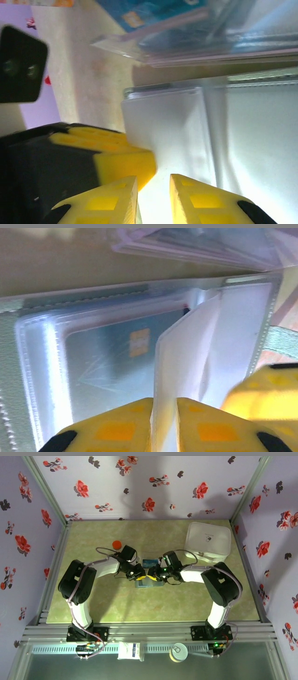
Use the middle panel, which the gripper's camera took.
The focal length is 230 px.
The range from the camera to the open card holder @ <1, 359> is 71 millimeters.
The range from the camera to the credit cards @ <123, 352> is 83 millimeters.
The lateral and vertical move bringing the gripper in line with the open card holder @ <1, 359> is 52 millimeters left and 28 millimeters up.
